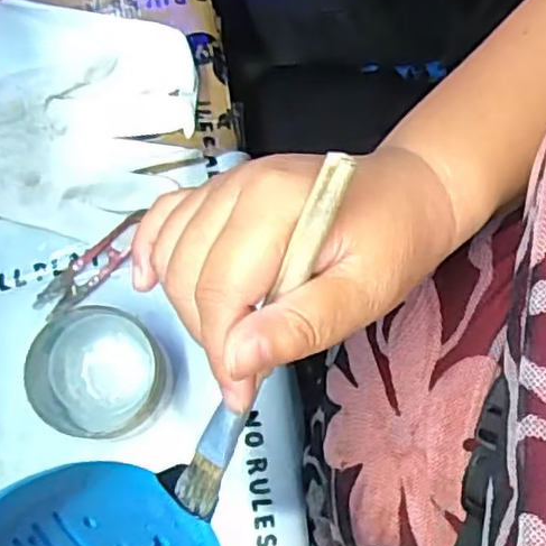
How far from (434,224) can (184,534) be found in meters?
0.156

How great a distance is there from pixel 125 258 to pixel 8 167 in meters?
0.108

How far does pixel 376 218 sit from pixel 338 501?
6.99 inches

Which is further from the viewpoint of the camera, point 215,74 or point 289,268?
point 215,74

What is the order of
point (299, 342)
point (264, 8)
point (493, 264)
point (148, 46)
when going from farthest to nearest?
1. point (264, 8)
2. point (148, 46)
3. point (493, 264)
4. point (299, 342)

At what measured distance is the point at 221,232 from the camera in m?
0.242

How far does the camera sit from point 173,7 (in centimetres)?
57.3

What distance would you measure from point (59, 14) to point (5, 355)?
24.8 centimetres

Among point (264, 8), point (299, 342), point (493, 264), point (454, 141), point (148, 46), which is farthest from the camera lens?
point (264, 8)

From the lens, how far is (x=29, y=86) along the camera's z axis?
530 millimetres

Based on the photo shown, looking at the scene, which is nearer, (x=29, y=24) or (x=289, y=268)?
(x=289, y=268)

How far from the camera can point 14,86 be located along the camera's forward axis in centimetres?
53.2

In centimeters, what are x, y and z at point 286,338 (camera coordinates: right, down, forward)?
(0.5, 2.1, 22.5)

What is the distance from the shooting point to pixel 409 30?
736 mm

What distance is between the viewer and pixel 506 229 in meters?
0.314

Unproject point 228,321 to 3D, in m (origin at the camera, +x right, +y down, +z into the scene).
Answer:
(-0.015, 0.016, 0.232)

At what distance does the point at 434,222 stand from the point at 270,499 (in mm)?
270

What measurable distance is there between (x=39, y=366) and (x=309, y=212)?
287 mm

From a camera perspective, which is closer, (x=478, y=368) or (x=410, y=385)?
(x=478, y=368)

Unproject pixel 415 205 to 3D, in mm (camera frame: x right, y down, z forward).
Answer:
(53, -25, 256)

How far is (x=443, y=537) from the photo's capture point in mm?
287

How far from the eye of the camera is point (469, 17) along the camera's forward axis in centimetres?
72.6

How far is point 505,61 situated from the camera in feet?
0.956
